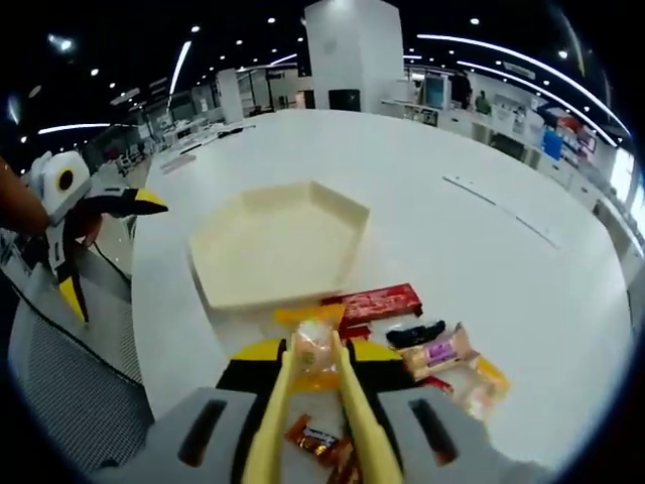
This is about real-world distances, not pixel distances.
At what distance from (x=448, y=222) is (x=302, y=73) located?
12.268 feet

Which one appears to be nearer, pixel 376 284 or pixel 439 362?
pixel 439 362

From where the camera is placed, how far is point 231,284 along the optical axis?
0.21m

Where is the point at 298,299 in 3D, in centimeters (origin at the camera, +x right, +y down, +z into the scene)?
(-1.5, 4.2, 16.5)

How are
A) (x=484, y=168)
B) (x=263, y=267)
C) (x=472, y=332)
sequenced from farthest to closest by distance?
1. (x=484, y=168)
2. (x=263, y=267)
3. (x=472, y=332)

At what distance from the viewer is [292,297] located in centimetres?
16.3

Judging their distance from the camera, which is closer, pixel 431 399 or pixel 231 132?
pixel 431 399

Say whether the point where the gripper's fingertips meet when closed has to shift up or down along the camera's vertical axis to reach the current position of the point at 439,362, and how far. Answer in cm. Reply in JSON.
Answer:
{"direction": "down", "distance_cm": 3.0}

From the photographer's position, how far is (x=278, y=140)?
65.2cm

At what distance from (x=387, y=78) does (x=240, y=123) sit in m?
2.35

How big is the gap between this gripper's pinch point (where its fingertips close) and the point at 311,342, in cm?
1.7

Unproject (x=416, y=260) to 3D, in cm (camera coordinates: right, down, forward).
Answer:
(11.1, 1.6, 22.1)

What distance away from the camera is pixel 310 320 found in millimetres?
142

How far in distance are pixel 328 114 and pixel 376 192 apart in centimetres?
98.3

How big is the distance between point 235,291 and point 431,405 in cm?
20.0

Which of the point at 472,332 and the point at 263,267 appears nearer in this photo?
the point at 472,332

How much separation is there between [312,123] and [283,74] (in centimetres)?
575.9

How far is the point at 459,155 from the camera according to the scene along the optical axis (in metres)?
0.49

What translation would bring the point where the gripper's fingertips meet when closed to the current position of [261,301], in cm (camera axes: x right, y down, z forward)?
(-5.7, -1.1, 3.5)

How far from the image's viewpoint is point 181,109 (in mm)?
4166

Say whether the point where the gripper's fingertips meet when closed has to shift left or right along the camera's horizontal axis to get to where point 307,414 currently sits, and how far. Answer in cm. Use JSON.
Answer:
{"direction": "left", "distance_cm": 1.9}

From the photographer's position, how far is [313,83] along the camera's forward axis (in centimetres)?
257.2

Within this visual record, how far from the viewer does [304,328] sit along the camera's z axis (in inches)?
5.23

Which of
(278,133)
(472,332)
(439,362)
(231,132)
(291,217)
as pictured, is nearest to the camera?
(439,362)

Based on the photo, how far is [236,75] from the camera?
414.9cm

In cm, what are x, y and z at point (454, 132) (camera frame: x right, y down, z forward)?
(139.5, -117.4, 161.1)

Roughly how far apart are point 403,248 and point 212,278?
0.22 metres
